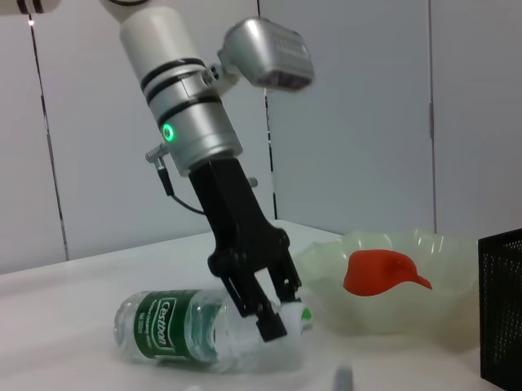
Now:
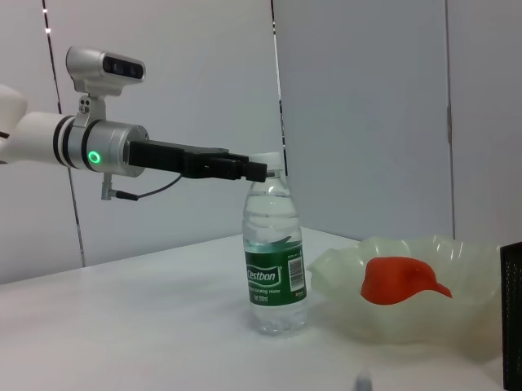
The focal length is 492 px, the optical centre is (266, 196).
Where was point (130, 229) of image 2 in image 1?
[114, 223]
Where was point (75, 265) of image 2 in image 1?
[59, 258]
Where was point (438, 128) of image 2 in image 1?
[420, 123]
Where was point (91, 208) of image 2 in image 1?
[75, 202]
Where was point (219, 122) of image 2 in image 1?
hidden
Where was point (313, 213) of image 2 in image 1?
[298, 208]
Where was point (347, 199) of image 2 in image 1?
[331, 194]
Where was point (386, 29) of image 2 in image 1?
[370, 25]
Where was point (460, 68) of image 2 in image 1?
[442, 65]
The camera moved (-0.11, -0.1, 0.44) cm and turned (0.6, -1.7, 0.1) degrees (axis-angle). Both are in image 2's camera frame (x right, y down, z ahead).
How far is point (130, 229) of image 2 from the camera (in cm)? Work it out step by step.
Same point in image 1: (114, 223)
Lens distortion: small
Without the rotation = (114, 223) rotated by (-0.6, 1.7, -0.1) degrees = (130, 228)
Parallax in y = 228 - 229 = -1 px, too small to triangulate
Depth by eye ~ 88.9 cm
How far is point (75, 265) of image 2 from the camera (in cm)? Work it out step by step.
Same point in image 1: (59, 258)
Lens distortion: small
Without the rotation = (59, 258) rotated by (-0.6, 1.7, -0.1) degrees = (76, 263)
Parallax in y = 263 - 265 = -2 px, too small to triangulate
Depth by eye ~ 85.1 cm
